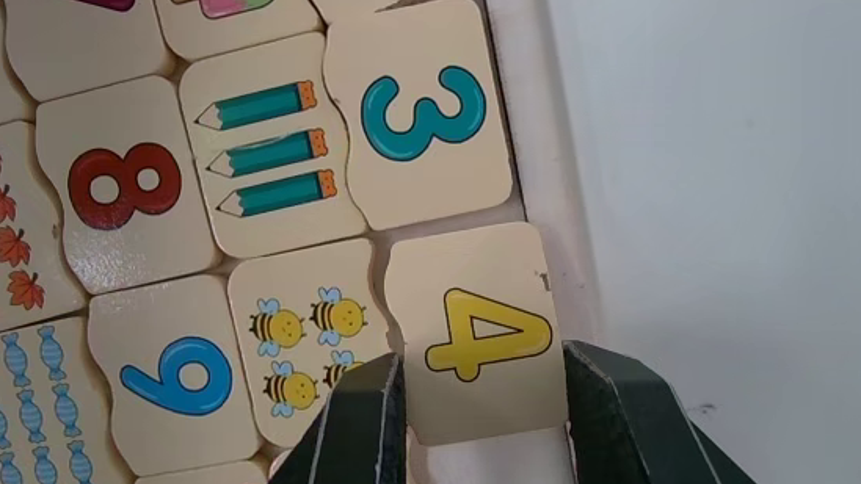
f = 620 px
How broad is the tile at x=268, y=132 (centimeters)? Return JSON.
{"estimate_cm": 2.8}

